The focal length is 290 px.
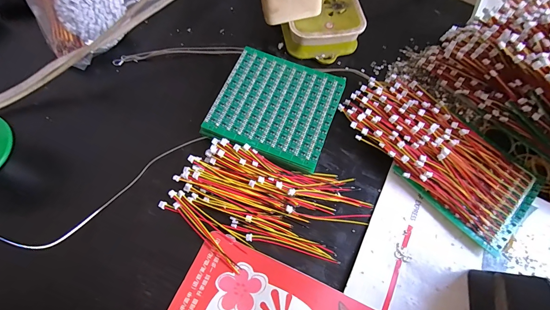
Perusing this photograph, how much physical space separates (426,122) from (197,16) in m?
0.274

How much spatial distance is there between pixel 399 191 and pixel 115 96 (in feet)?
0.950

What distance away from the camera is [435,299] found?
0.716 feet

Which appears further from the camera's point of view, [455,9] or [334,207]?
[455,9]

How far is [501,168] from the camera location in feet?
0.847

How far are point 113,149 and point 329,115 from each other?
9.40 inches

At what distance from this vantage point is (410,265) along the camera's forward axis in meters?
0.226

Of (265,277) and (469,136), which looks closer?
(265,277)

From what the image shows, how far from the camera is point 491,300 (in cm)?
20.3

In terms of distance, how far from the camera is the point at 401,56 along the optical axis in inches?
12.08

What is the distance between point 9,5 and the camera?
281mm

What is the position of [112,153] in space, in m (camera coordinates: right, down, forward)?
(-0.181, -0.002, 0.322)

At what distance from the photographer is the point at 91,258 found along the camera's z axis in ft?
0.713

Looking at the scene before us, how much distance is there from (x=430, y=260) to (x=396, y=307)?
1.82 inches

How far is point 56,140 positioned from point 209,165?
0.581 ft

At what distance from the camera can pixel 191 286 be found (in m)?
0.209

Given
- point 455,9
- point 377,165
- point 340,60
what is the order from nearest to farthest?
point 377,165, point 340,60, point 455,9

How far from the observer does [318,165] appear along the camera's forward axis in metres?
0.253

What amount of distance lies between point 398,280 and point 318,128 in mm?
132

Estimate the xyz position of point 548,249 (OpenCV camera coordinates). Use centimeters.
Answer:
(22.2, 7.7, 23.9)

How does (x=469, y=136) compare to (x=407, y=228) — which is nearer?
(x=407, y=228)

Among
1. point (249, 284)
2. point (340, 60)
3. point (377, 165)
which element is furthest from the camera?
point (340, 60)

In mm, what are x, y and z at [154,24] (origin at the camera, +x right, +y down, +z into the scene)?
(-127, -137, 302)
